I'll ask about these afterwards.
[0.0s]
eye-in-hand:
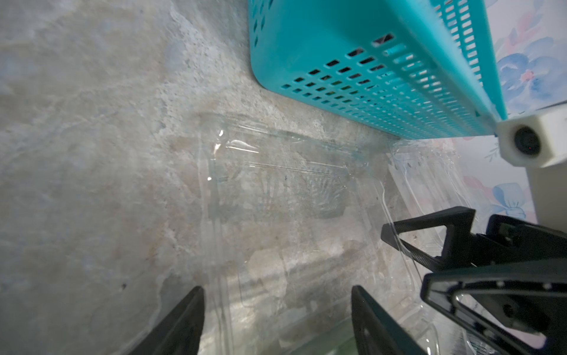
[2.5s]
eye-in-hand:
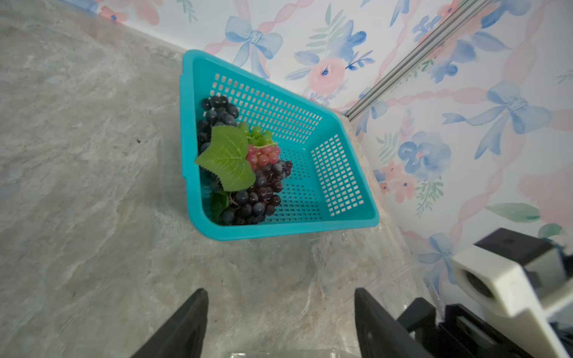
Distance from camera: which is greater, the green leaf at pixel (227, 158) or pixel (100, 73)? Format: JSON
{"result": "pixel (100, 73)"}
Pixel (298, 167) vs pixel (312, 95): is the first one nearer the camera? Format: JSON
{"result": true}
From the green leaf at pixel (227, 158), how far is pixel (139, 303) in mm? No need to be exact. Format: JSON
{"result_mm": 176}
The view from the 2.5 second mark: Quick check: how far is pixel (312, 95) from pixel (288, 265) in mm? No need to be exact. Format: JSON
{"result_mm": 545}
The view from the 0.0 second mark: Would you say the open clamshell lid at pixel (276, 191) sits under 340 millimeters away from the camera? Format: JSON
{"result": true}
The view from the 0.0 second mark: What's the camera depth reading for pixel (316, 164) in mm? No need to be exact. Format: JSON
{"result_mm": 179}
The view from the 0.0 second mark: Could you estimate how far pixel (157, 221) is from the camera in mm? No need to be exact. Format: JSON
{"result_mm": 102}
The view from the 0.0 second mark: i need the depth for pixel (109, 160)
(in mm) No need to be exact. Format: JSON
{"result_mm": 93}
